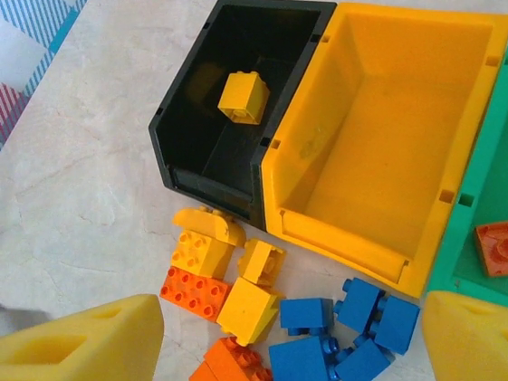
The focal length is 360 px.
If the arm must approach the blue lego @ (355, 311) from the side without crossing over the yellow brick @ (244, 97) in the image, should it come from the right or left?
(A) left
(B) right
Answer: B
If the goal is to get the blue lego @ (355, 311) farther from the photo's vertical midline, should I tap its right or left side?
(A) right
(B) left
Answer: B
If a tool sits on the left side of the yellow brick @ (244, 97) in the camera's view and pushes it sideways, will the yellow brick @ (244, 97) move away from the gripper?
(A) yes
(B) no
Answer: B
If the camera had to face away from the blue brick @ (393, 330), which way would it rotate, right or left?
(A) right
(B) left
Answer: B
